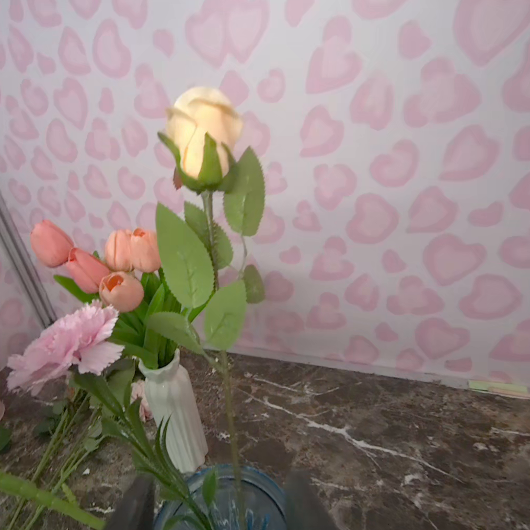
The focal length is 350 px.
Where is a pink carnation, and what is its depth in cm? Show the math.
Pixel: (65, 346)
Endpoints: (7, 386), (113, 328)
Size in the image = √((113 - 7)² + (386 - 328)²) = 121 px
Real size ≈ 6.9 cm
Distance from the camera = focal length × real size / size in the image = 350 × 6.9 / 121 = 20.0 cm
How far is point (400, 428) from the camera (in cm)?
50.8
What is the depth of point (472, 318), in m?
0.526
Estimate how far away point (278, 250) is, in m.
0.601
